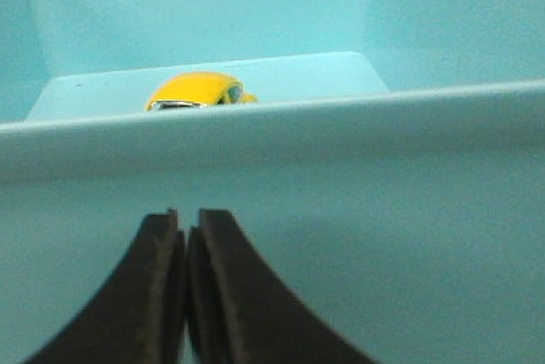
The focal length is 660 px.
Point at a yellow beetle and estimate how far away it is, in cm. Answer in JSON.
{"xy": [199, 87], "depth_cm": 31.0}
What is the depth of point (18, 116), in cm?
37.4
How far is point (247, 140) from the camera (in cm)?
13.9
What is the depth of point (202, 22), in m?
0.437
